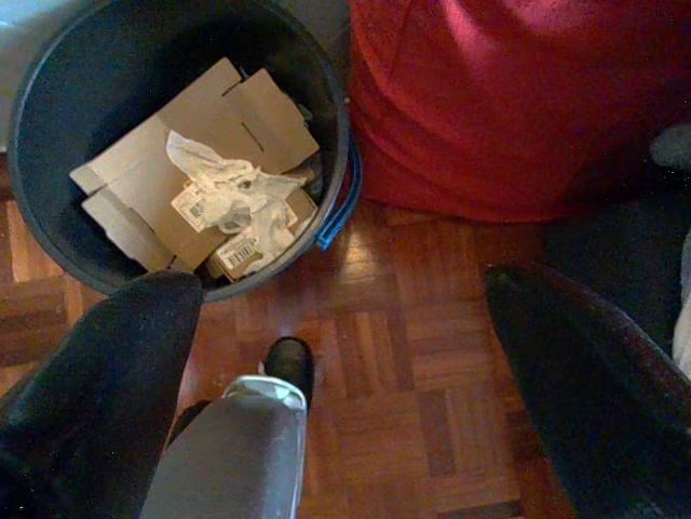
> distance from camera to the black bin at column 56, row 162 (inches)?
16.7
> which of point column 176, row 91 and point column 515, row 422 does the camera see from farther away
point column 515, row 422
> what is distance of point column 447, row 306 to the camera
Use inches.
25.0
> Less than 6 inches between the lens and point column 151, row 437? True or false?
True
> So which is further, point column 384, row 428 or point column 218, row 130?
point column 384, row 428
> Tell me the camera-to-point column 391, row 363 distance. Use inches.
24.9
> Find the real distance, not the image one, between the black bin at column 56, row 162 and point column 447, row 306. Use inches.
20.1
